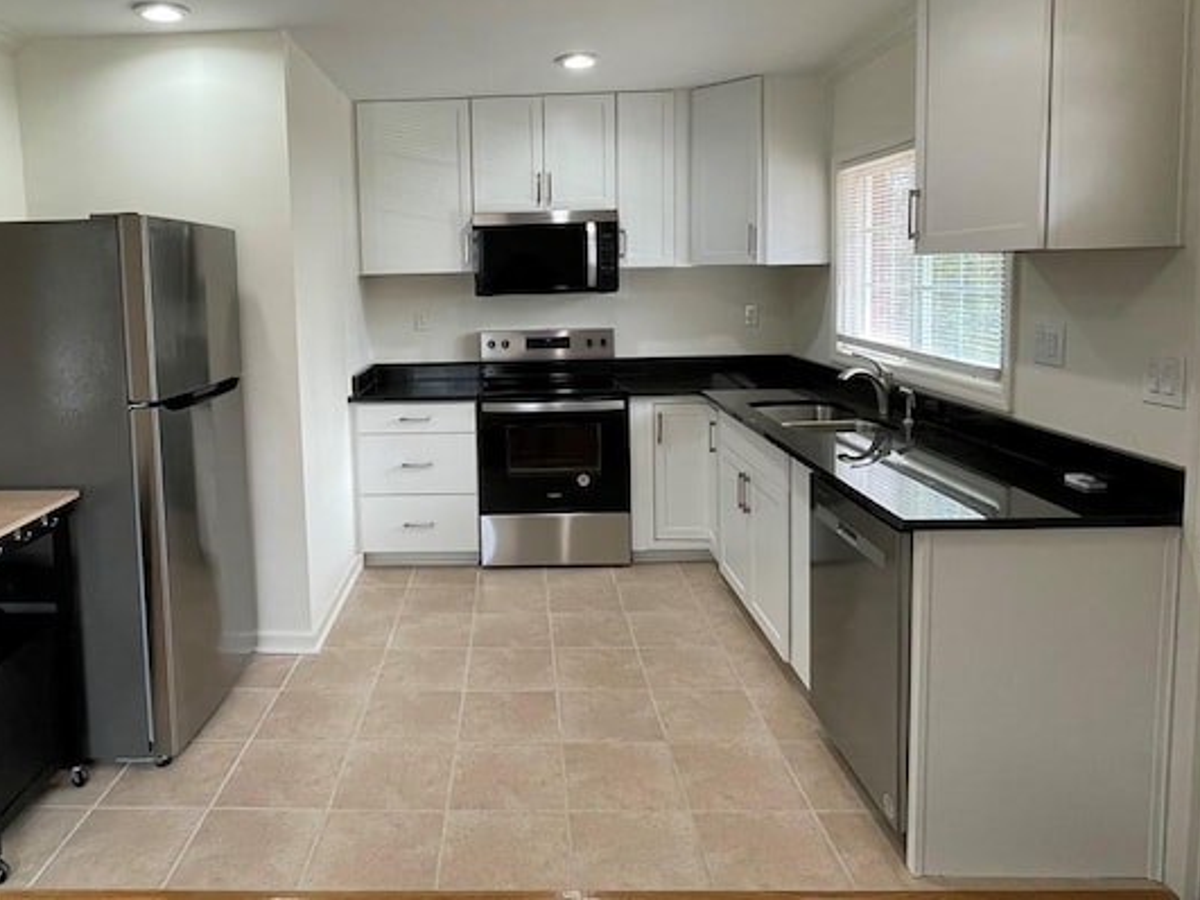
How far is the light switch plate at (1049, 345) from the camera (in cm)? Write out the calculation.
Edges: (1050, 322), (1050, 367)
True size ≈ 12.5 cm
Size in the image = 367 - 322 = 45 px
Focal length ≈ 780 px
Depth = focal length × true size / size in the image = 780 × 12.5 / 45 = 216.7 cm
